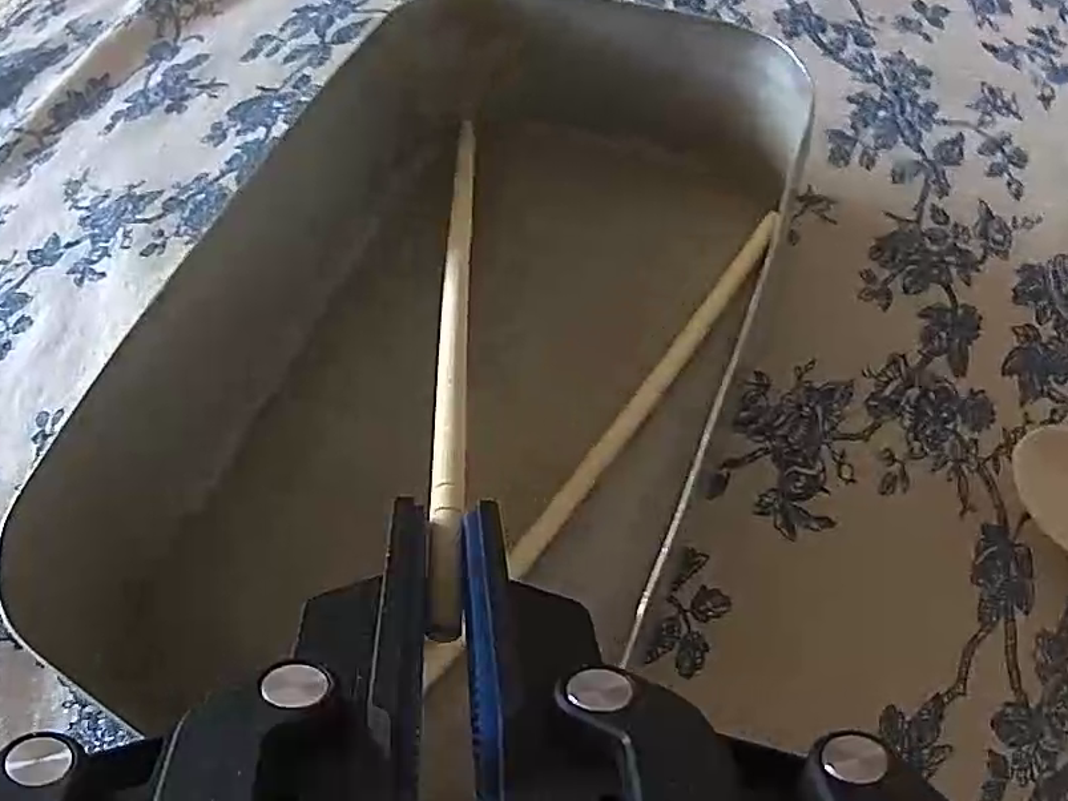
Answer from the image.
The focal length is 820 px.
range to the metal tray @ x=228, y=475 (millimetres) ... 211
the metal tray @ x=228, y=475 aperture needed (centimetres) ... 10.5
